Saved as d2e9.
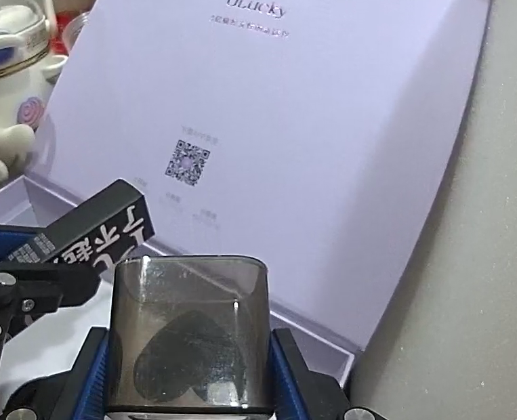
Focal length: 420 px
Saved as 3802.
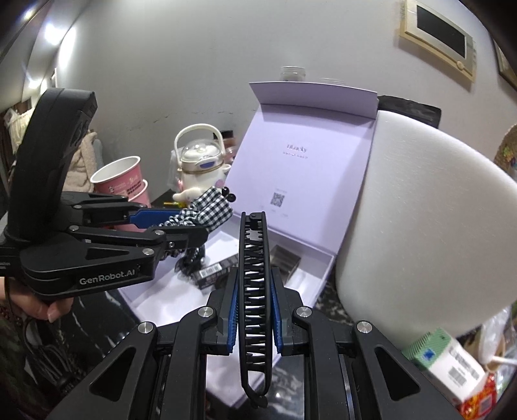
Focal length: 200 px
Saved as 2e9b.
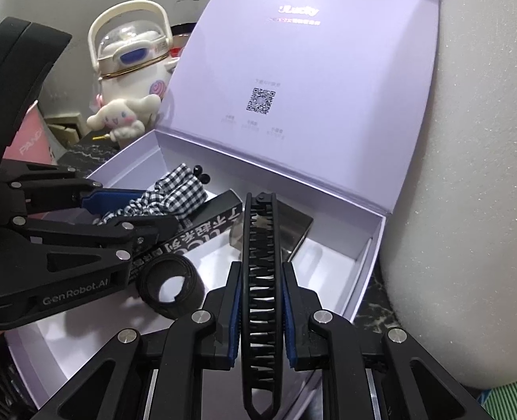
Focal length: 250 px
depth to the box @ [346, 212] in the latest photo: 0.152 metres
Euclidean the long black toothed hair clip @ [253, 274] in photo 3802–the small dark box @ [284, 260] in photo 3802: 0.186 metres
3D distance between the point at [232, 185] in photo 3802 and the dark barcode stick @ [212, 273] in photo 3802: 0.158 metres
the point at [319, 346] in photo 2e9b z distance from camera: 0.068 metres
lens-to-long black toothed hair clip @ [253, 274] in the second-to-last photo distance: 0.101 metres
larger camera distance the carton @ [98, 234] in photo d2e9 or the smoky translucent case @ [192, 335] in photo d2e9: the carton
